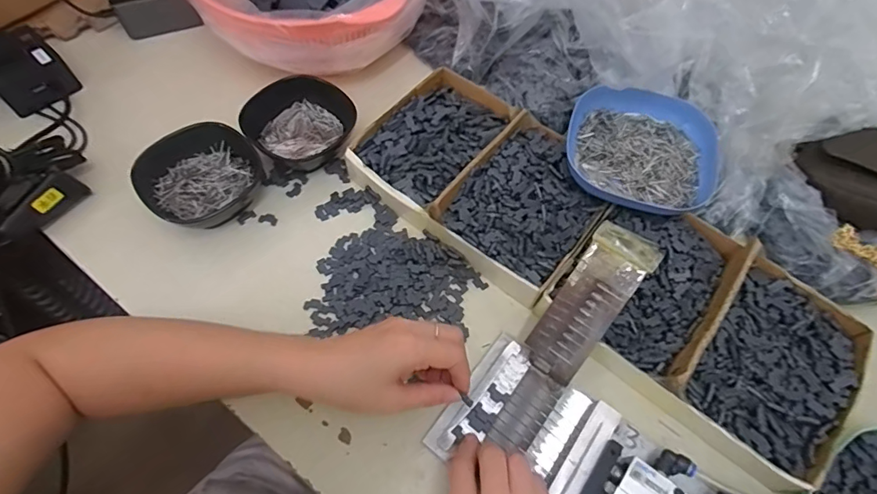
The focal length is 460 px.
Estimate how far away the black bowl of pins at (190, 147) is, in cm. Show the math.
Edge pixels: (130, 175), (266, 175)
Actual span ≈ 13.6 cm
Span in the image = 266 − 130 = 136 px
Depth = focal length × actual span / span in the image = 460 × 13.6 / 136 = 46.0 cm
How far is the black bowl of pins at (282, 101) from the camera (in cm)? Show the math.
Edge pixels: (264, 154), (333, 84)
Actual span ≈ 10.6 cm
Span in the image = √((333 − 264)² + (154 − 84)²) = 98 px
Depth = focal length × actual span / span in the image = 460 × 10.6 / 98 = 49.8 cm
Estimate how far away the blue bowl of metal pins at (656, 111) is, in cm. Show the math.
Edge pixels: (565, 150), (718, 150)
Actual span ≈ 15.3 cm
Span in the image = 718 − 565 = 153 px
Depth = focal length × actual span / span in the image = 460 × 15.3 / 153 = 46.0 cm
